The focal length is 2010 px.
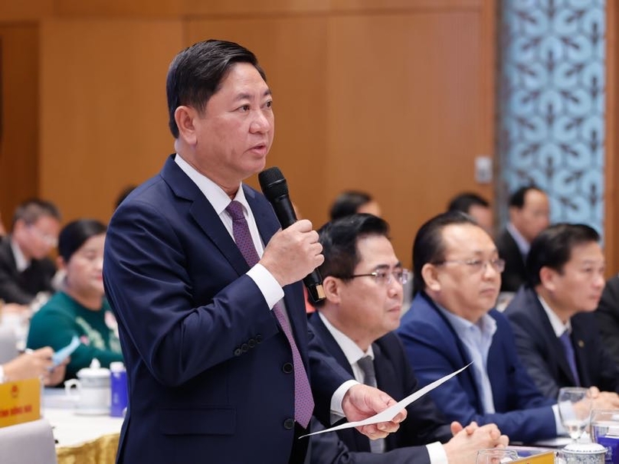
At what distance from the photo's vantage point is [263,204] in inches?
174

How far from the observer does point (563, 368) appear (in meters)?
7.85

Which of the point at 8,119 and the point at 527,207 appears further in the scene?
the point at 8,119

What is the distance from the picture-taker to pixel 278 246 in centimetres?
377

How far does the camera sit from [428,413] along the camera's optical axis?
6.04 metres

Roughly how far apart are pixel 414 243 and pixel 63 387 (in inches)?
61.5

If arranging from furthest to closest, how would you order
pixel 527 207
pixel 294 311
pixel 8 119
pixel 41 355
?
pixel 8 119 > pixel 527 207 > pixel 41 355 > pixel 294 311

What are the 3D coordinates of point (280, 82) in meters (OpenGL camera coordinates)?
(-0.24, 1.24, -16.64)

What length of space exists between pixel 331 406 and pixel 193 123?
870 millimetres

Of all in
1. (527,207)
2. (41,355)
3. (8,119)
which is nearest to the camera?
(41,355)

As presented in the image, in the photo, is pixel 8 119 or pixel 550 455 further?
pixel 8 119

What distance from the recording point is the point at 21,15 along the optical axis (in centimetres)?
1827

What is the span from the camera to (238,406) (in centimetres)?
387

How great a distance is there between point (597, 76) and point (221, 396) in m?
12.2

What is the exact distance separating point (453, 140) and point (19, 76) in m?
4.54

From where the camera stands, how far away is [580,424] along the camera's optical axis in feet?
18.5

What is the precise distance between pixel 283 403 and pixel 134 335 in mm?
384

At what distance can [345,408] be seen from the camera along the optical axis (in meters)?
4.46

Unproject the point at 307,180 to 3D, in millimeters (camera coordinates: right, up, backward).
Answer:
(-16, 430, -16687)

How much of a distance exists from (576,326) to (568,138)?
7565mm

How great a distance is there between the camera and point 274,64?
54.6 feet

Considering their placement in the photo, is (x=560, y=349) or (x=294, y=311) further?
(x=560, y=349)

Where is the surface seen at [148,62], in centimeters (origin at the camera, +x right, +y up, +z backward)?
(-138, 145, -1714)
